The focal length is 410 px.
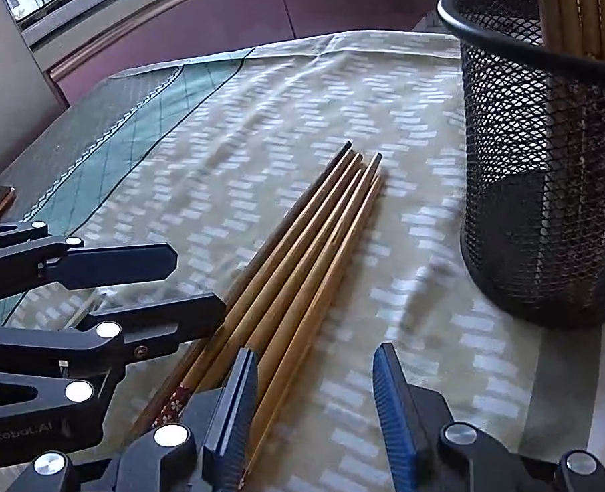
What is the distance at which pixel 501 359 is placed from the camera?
0.123 meters

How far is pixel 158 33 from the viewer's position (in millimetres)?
759

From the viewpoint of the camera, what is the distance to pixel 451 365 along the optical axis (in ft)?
0.420

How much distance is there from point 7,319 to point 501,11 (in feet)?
0.994

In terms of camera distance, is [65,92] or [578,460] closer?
[578,460]

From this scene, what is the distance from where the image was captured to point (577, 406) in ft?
0.334

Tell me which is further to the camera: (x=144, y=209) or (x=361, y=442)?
(x=144, y=209)

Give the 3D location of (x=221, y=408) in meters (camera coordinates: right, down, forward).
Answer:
(-0.018, 0.036, 0.085)

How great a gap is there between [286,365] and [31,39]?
96.4 cm

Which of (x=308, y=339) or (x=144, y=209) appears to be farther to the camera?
(x=144, y=209)

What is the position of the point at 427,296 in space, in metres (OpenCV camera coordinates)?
(0.047, 0.019, 0.148)

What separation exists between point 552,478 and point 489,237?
8.4cm

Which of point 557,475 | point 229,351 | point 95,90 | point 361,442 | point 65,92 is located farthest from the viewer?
point 65,92

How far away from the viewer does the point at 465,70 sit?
0.103m

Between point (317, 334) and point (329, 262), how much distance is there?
0.031 meters

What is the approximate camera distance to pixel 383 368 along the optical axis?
10.5 cm

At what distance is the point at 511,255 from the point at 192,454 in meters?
0.109

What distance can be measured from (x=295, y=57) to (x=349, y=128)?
0.135 meters

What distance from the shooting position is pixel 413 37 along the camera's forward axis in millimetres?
293

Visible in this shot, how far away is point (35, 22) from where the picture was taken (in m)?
0.686

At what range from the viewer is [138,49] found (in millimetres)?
732

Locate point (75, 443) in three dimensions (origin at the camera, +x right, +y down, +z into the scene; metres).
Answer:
(-0.057, 0.049, 0.083)

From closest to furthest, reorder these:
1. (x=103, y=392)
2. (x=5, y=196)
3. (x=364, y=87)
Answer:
(x=103, y=392) → (x=364, y=87) → (x=5, y=196)
